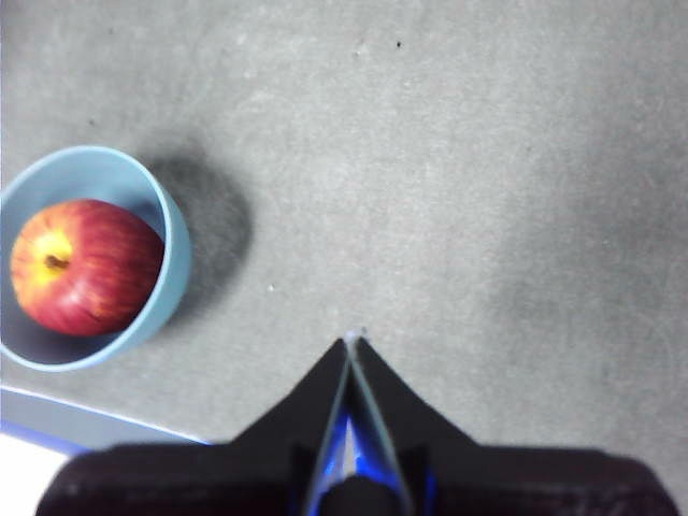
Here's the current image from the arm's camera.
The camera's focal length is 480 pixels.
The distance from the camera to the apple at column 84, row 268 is 237 millimetres.
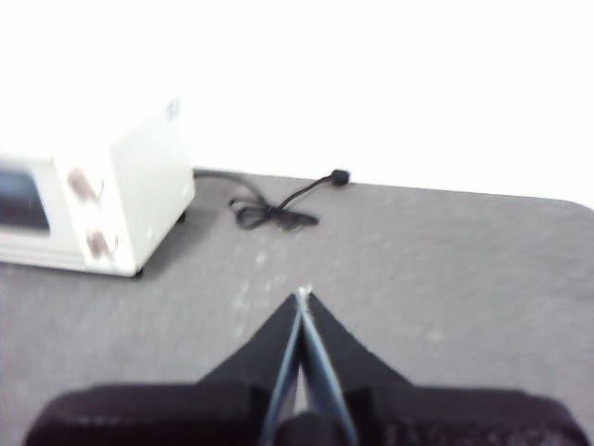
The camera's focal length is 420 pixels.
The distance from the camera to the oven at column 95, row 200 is 457 millimetres.
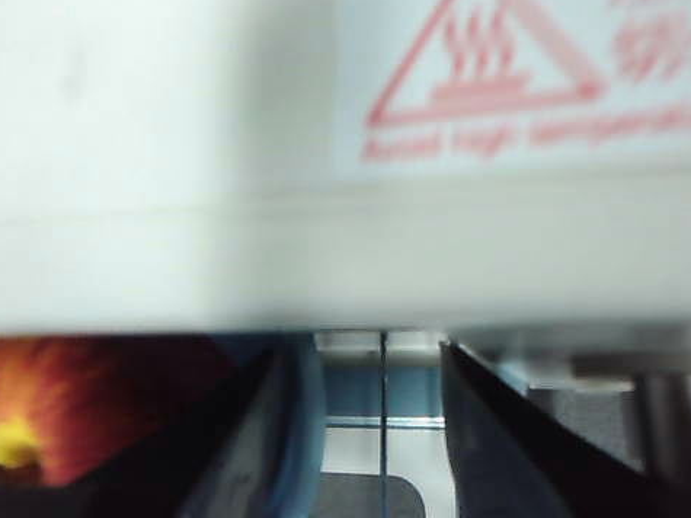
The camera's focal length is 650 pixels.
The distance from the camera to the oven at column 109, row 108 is 79 millimetres.
